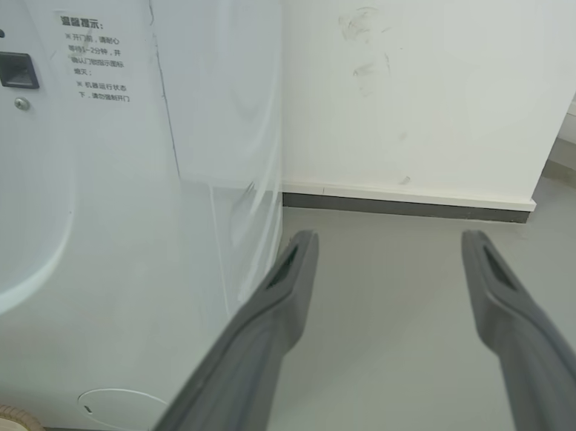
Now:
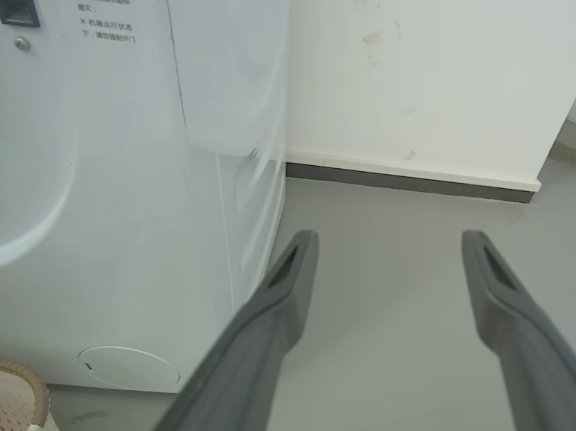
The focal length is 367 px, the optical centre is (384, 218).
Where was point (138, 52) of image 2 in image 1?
[133, 109]
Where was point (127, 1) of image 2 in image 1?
[120, 65]
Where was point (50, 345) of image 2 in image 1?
[49, 389]
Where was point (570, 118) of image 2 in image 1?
[561, 137]
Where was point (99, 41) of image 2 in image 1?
[95, 101]
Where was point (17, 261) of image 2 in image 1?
[17, 308]
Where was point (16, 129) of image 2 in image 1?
[16, 182]
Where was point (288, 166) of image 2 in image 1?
[285, 196]
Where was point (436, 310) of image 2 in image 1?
[436, 336]
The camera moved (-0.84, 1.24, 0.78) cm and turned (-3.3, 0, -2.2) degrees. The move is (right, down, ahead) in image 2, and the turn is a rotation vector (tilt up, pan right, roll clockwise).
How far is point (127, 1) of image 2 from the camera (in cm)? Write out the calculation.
Same point in image 1: (120, 65)
Lens distortion: too large to triangulate
Depth ≈ 20.1 cm
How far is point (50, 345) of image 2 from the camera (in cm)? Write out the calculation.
Same point in image 1: (49, 389)
Lens distortion: too large to triangulate
Depth ≈ 39.8 cm
